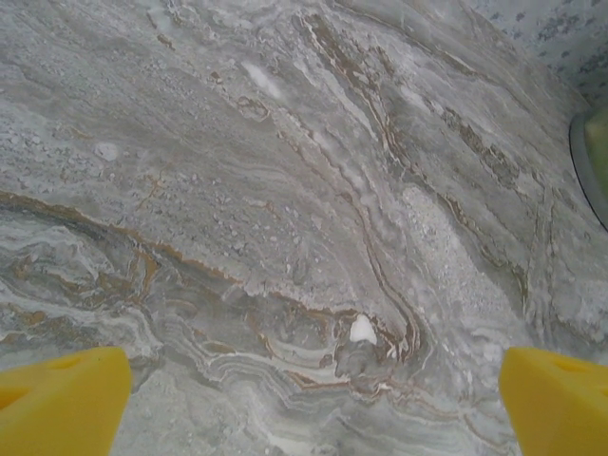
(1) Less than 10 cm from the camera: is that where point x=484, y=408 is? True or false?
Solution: false
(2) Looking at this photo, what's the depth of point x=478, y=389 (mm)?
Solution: It's about 277 mm away.
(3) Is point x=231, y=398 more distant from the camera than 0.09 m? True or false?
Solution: true
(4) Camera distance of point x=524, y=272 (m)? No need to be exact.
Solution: Depth: 0.35 m.
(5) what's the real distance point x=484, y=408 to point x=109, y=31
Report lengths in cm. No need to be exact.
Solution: I'd say 35 cm.
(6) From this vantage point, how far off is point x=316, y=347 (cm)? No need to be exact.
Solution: Point x=316, y=347 sits about 22 cm away.
